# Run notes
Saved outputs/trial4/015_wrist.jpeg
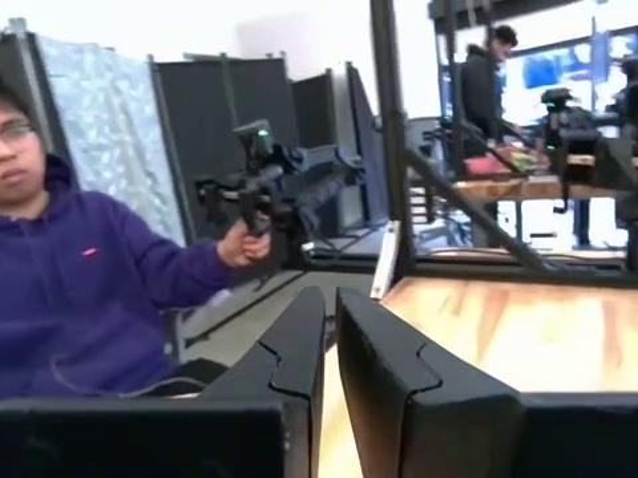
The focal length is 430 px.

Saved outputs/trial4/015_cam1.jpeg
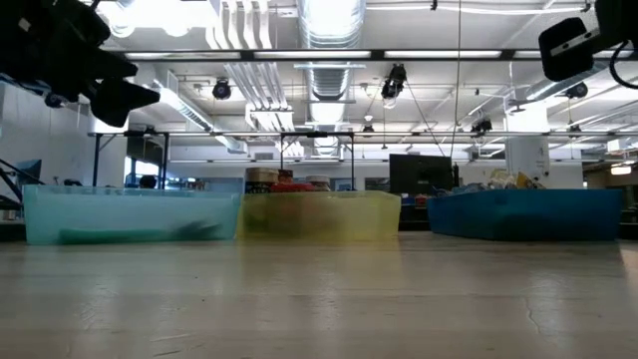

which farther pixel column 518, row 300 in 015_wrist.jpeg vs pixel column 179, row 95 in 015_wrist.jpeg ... pixel column 179, row 95 in 015_wrist.jpeg
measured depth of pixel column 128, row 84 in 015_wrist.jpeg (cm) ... 258
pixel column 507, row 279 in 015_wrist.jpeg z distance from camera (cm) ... 73
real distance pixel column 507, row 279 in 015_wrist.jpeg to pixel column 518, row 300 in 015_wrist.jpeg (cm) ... 8
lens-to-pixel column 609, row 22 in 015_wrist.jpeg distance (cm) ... 361
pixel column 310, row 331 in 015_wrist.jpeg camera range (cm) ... 8
